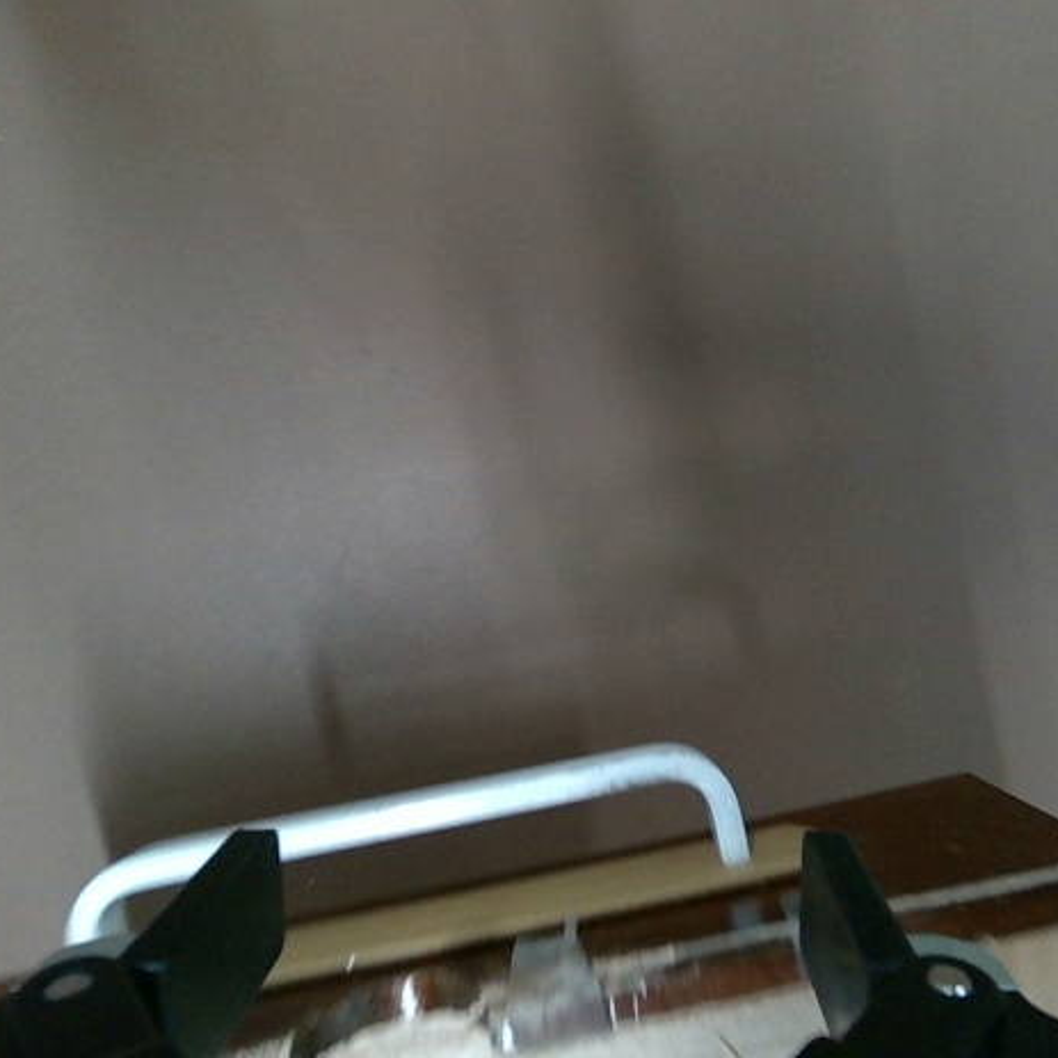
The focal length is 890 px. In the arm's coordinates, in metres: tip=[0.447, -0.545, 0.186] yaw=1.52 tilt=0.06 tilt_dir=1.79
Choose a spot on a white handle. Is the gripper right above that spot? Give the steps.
White handle: pixel (380, 819)
Where the gripper would land: (548, 639)
Offset right in the image ≈ -0.045 m
Offset up in the image ≈ -0.023 m
Image right, in the arm's axes = (cos(yaw), sin(yaw)) = (cos(1.52), sin(1.52)) = (0.051, 0.999)
Image up, in the arm's axes = (-sin(yaw), cos(yaw)) = (-0.999, 0.051)
Move = offset right × image right + offset up × image up = -0.045 × (0.051, 0.999) + (-0.023) × (-0.999, 0.051) = (0.021, -0.046) m
Goal = tip + move = (0.447, -0.545) + (0.021, -0.046) = (0.468, -0.591) m
Distance to move = √(0.021² + (-0.046)²) = 0.051 m
Lined up (within 0.02 m)? 0.051 ≥ 0.02, so no
